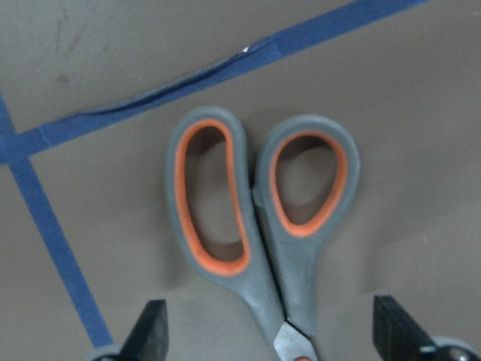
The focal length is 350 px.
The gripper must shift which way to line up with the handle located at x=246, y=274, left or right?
Left.

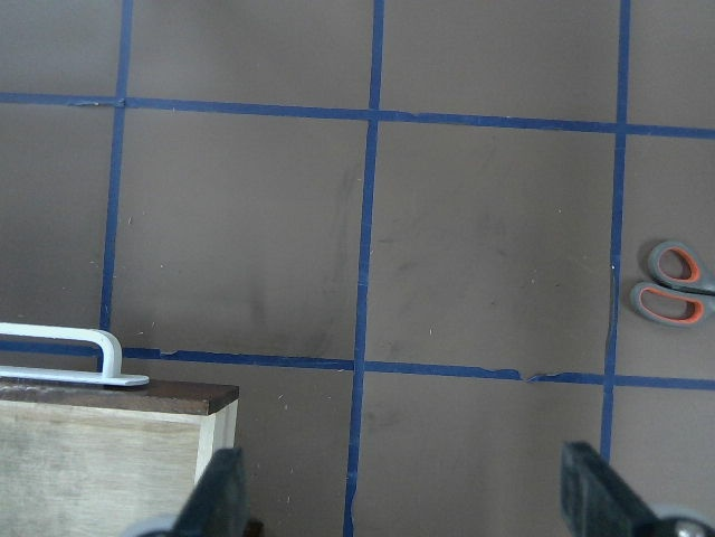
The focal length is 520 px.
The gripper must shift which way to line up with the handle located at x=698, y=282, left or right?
Right.

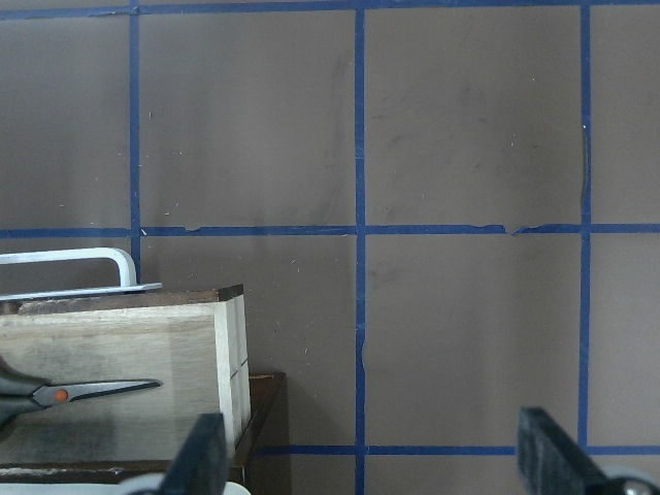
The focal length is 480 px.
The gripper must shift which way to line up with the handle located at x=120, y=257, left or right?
Left.

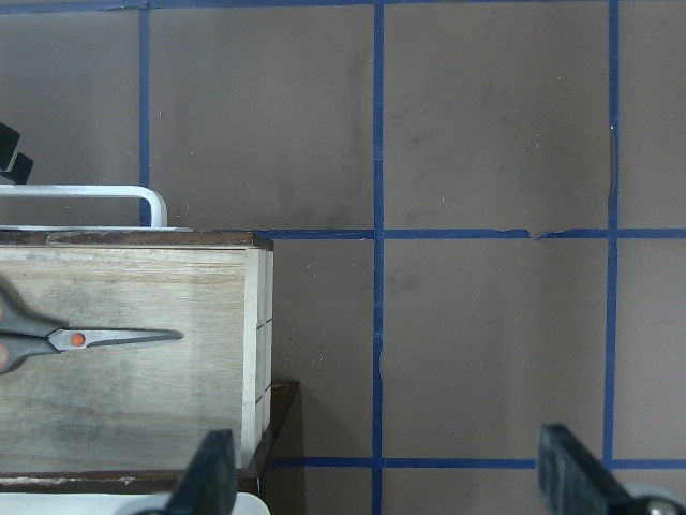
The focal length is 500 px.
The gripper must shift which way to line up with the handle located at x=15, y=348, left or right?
Left.

